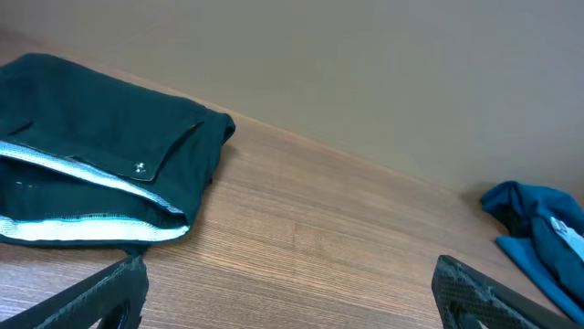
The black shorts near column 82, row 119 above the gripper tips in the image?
Yes.
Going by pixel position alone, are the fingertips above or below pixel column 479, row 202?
Below.
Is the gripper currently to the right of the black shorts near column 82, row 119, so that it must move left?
yes
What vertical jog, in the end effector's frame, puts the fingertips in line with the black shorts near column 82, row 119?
2.4 cm down.
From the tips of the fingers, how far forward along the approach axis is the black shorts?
Approximately 23.7 cm.
